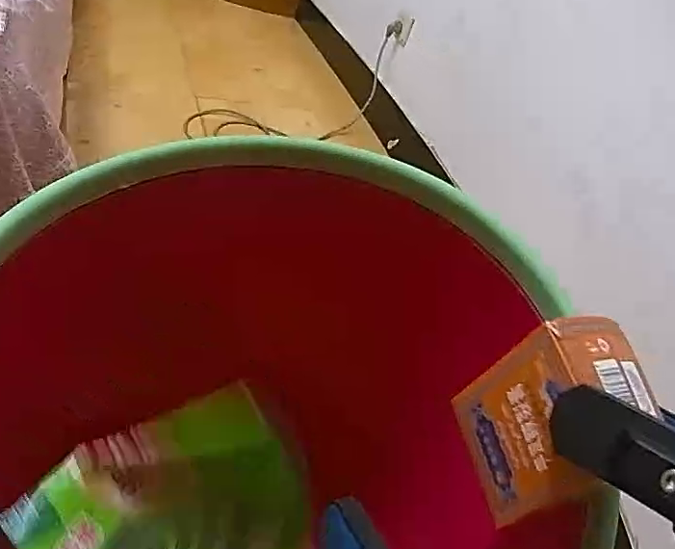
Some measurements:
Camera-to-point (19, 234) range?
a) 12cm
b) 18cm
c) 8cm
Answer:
b)
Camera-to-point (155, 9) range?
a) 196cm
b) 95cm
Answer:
a)
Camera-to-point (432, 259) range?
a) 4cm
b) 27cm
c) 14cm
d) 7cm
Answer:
b)
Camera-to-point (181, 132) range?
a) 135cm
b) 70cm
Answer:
a)
